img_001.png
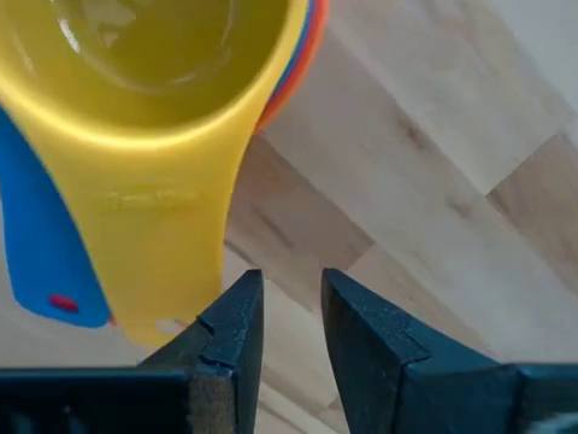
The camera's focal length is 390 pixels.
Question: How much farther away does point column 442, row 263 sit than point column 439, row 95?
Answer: 2.6cm

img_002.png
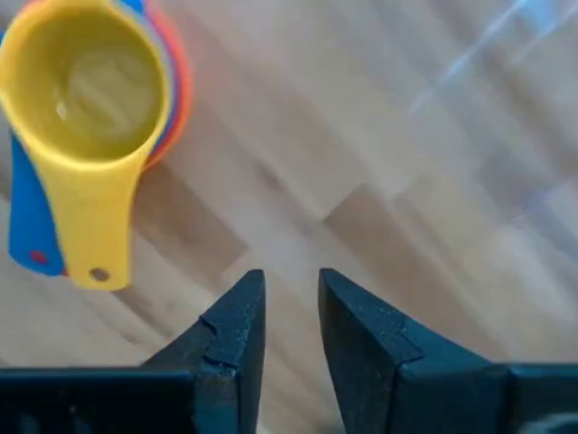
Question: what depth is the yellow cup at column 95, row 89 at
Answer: 19.6cm

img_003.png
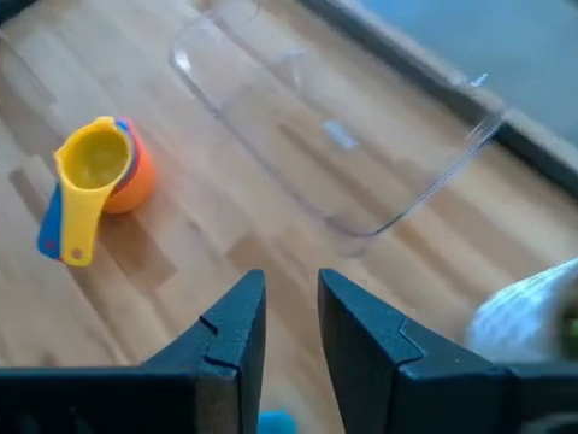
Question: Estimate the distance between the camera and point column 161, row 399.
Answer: 3.4cm

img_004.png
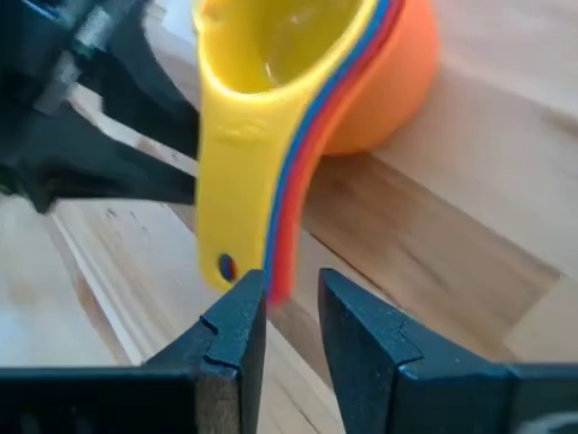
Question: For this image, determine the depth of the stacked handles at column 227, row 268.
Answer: 13.5cm

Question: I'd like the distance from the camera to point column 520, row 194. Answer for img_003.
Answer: 39.2cm

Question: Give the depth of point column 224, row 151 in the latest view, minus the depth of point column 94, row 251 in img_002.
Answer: -5.5cm

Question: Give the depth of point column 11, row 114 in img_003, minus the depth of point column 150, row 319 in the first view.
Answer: 35.1cm

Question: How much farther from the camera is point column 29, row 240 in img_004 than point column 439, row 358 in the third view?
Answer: 26.5cm

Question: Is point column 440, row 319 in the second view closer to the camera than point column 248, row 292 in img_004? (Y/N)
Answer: N

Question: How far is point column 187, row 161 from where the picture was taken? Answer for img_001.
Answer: 8.6cm

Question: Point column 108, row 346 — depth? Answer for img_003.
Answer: 36.1cm

